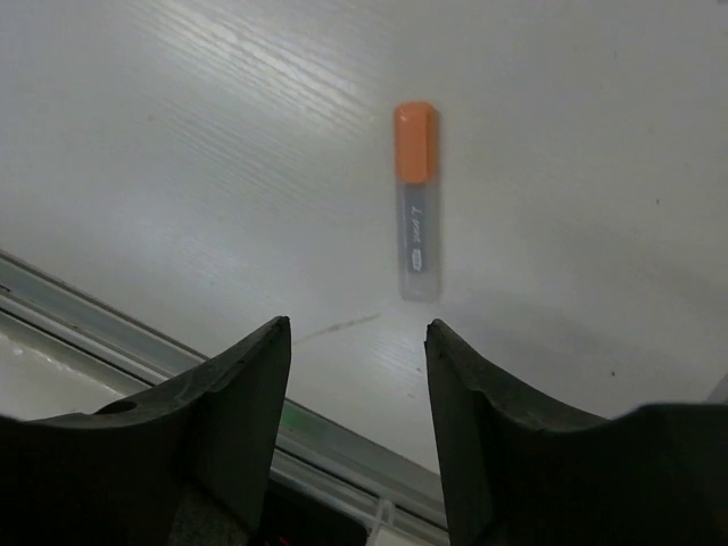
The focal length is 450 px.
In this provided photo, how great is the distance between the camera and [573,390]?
11.38 inches

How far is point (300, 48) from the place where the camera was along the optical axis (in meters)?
0.263

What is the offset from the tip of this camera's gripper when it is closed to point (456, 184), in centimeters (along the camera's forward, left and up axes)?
(12.0, -5.6, 7.0)

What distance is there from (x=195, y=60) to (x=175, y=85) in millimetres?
20

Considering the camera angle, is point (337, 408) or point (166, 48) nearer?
point (166, 48)

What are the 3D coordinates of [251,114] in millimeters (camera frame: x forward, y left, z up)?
(275, 76, 96)

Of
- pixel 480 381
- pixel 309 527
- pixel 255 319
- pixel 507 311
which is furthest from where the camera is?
pixel 309 527

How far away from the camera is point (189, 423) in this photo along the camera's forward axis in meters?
0.070

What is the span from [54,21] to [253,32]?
131 millimetres

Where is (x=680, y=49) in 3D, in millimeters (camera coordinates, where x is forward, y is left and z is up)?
(238, -165, 119)

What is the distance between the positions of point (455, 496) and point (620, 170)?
0.754 feet

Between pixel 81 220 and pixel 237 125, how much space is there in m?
0.134

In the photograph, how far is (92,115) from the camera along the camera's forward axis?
0.289 metres

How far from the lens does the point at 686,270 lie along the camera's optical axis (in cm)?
26.3

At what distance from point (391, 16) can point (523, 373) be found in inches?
9.16

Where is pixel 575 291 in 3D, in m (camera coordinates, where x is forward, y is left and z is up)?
(0.274, -0.124, -0.014)

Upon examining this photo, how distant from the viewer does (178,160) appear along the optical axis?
0.288 m

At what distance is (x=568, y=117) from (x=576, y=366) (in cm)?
15.4

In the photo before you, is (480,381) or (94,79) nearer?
(480,381)

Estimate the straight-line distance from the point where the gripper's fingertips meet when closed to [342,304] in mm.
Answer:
148

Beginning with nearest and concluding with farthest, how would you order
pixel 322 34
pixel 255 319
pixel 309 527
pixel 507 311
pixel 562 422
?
pixel 562 422 → pixel 322 34 → pixel 507 311 → pixel 255 319 → pixel 309 527

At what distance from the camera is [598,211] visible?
10.30 inches

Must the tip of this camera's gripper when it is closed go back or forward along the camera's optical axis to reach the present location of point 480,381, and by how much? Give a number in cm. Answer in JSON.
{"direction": "back", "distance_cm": 5.8}

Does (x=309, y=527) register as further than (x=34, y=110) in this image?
Yes

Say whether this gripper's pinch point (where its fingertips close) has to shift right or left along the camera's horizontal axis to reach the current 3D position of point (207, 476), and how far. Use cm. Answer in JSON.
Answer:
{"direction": "left", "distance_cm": 2.3}

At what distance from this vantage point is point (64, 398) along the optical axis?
338 millimetres

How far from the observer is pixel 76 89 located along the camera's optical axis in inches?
11.27
